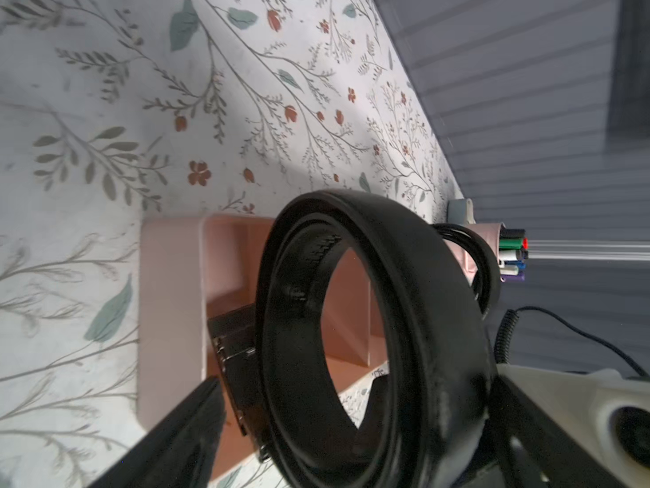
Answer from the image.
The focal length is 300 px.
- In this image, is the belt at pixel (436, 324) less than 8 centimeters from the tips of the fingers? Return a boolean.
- True
